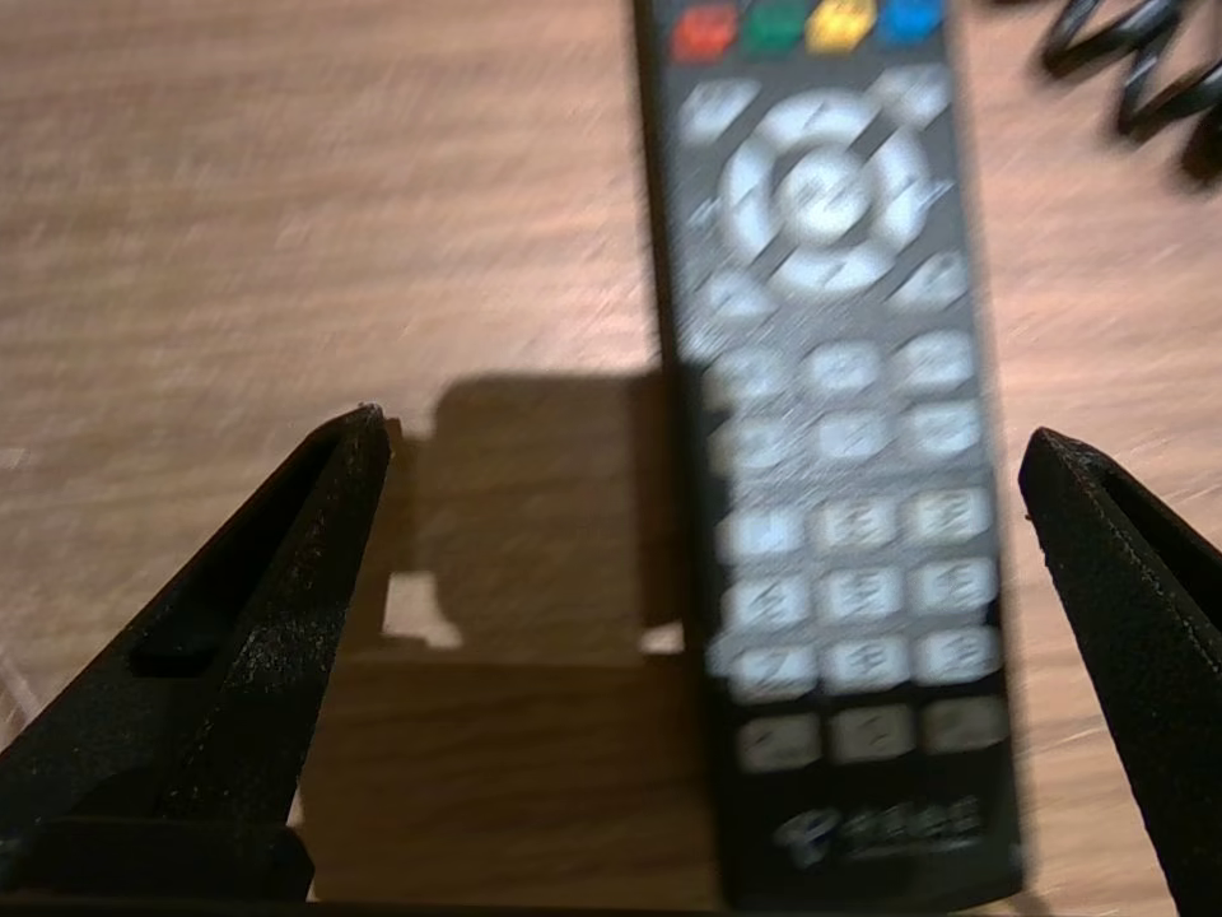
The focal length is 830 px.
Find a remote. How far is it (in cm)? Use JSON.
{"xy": [825, 361], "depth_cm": 13.1}
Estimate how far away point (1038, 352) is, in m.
0.15
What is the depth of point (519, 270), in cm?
14.4
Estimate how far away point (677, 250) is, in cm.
13.1
